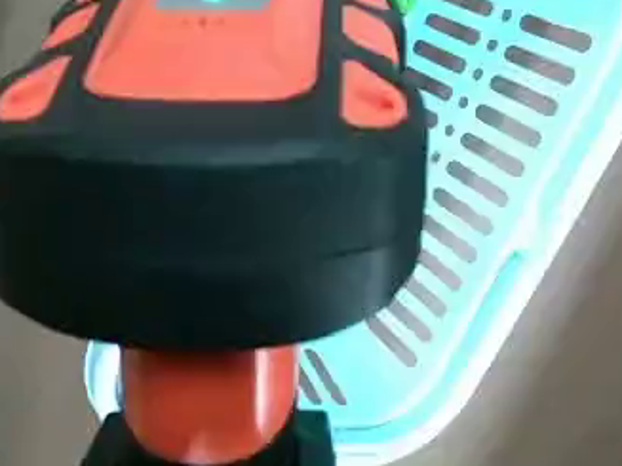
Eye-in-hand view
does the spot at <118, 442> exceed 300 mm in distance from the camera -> No
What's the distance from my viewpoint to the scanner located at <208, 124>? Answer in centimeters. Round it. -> 9 cm
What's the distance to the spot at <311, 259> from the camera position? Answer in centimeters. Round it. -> 10 cm
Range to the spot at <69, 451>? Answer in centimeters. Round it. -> 56 cm
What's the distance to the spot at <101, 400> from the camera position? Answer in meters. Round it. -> 0.33 m
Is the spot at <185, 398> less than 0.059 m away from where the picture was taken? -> No
